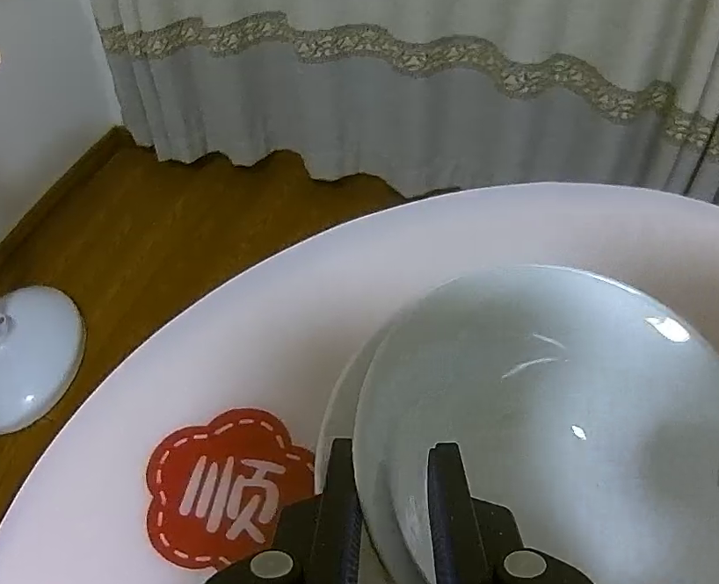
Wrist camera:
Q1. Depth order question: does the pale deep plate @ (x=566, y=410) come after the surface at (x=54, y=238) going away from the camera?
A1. no

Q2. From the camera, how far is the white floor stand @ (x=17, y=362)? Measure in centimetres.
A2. 103.8 centimeters or so.

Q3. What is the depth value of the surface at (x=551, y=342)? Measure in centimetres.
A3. Roughly 18.9 centimeters from the viewpoint.

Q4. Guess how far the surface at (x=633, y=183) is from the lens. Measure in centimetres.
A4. It's about 112.9 centimeters away.

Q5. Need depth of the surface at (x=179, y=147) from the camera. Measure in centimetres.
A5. 146.8 centimeters.

